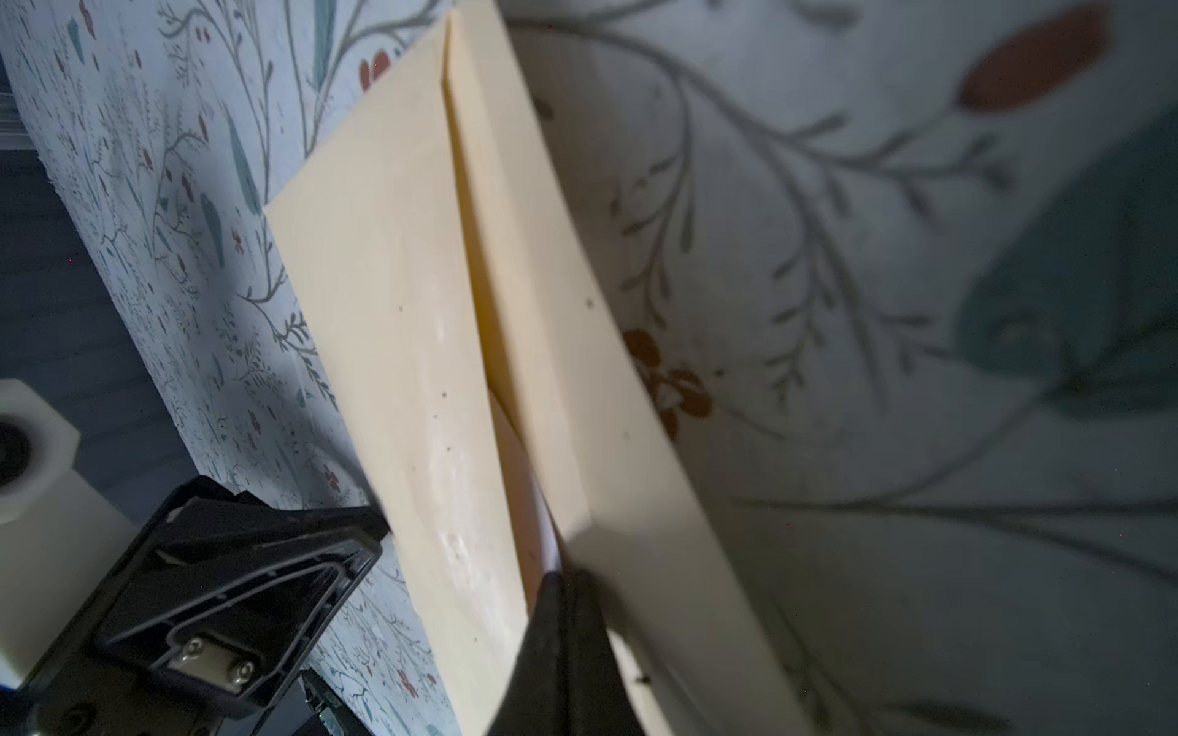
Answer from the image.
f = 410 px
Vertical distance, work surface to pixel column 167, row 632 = 6.4 centimetres
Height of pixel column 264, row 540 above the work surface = 3.3 centimetres
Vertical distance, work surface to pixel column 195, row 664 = 6.2 centimetres
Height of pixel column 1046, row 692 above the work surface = 0.0 centimetres
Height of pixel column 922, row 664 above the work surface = 0.0 centimetres
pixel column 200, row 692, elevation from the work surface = 6.4 centimetres
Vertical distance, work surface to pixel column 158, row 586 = 6.1 centimetres
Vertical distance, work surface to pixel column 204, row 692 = 6.3 centimetres
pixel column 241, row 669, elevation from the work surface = 5.3 centimetres
